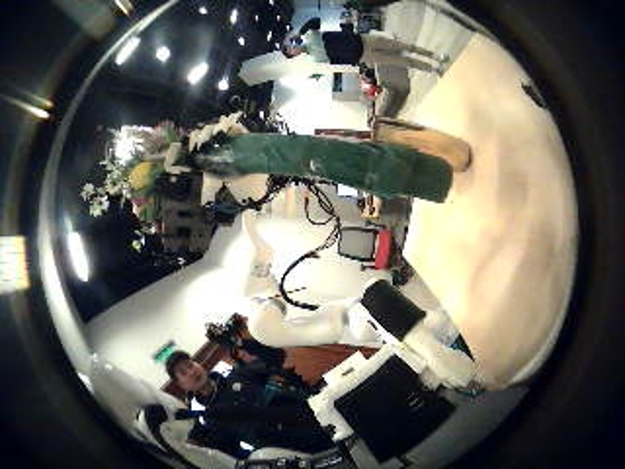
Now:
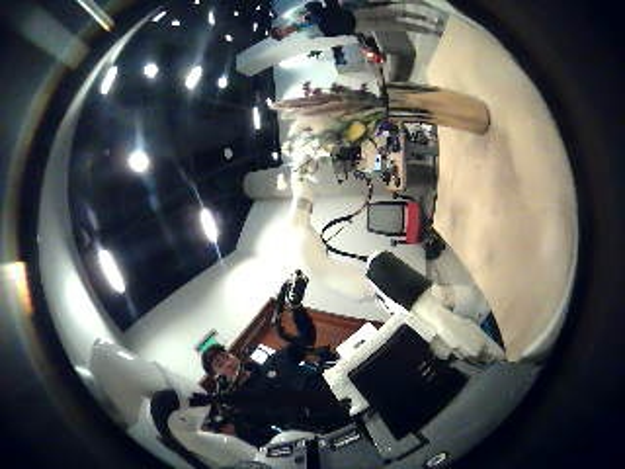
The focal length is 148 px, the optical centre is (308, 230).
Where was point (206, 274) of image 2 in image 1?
[171, 278]
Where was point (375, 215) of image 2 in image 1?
[346, 240]
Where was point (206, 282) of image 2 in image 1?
[170, 286]
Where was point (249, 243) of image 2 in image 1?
[217, 252]
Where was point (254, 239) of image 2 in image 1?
[224, 249]
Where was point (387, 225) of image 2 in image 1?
[357, 250]
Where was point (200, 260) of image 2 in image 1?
[166, 263]
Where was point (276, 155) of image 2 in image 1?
hidden
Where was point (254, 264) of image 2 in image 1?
[221, 274]
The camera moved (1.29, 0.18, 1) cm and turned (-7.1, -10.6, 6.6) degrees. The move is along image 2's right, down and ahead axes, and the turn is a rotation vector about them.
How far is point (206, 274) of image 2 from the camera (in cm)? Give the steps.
In image 1: (171, 278)
Lens distortion: too large to triangulate
Depth ≈ 222.8 cm
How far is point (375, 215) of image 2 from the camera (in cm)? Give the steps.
In image 1: (346, 240)
Lens distortion: small
Without the rotation = (346, 240) rotated by (7.1, 10.6, -6.6) degrees = (377, 215)
Disparity in x = 377 − 375 = 2 px, too small to triangulate
Depth ≈ 191.5 cm
